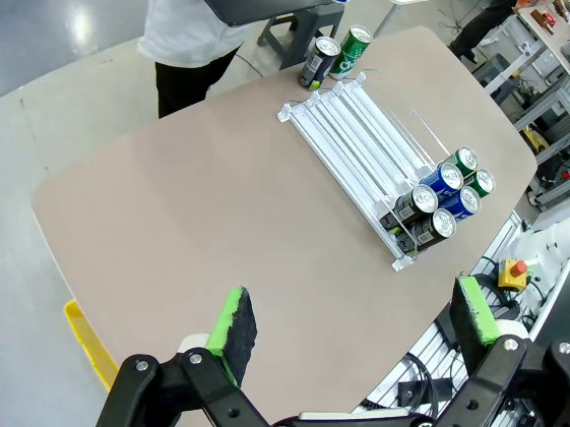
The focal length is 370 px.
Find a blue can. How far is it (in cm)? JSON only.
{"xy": [445, 180], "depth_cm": 62.3}
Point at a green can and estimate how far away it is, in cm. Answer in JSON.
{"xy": [465, 160], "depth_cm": 66.2}
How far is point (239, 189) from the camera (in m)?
0.611
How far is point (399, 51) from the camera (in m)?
0.968
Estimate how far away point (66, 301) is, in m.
1.115
